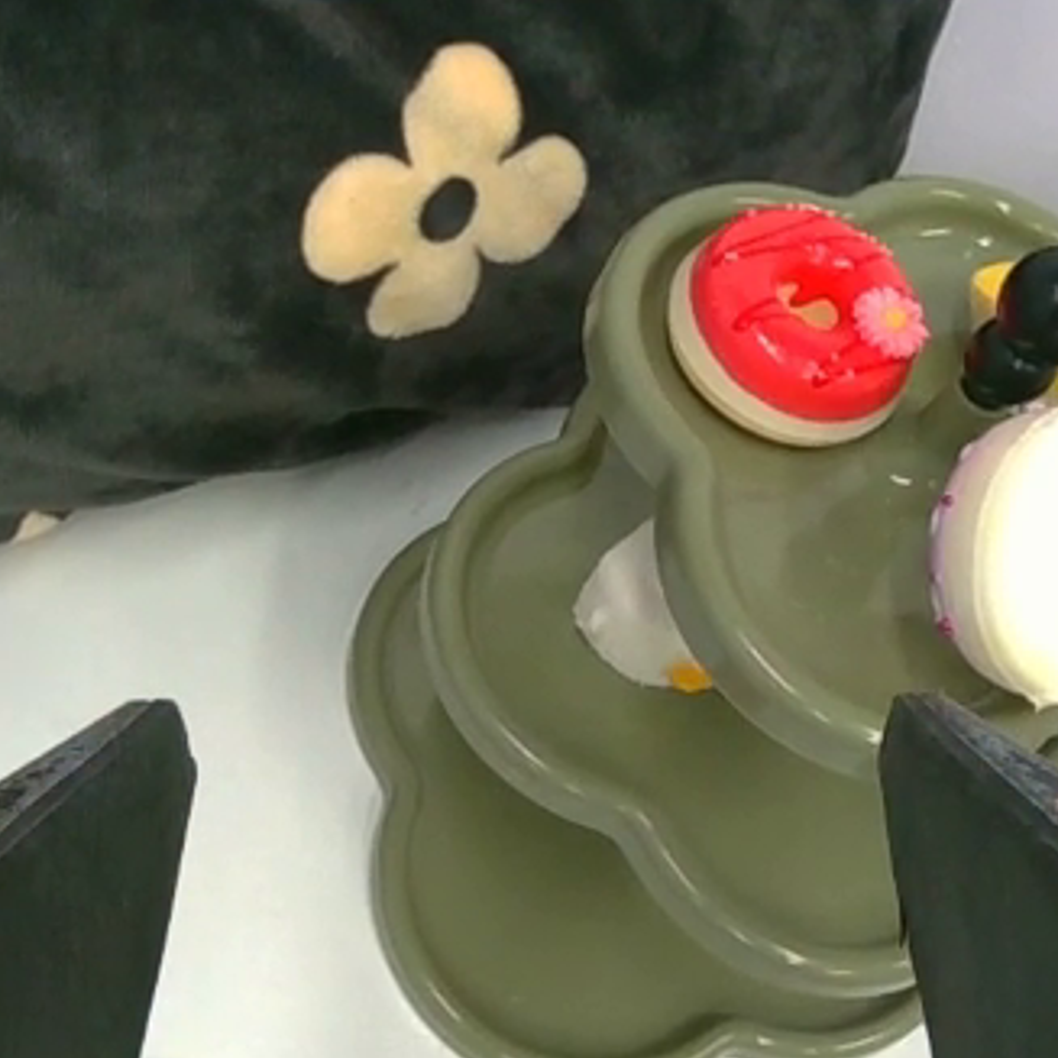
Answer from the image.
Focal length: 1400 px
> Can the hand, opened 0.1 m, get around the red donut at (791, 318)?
yep
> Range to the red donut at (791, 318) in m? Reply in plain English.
The distance between the camera and the red donut at (791, 318) comes out to 0.358 m.
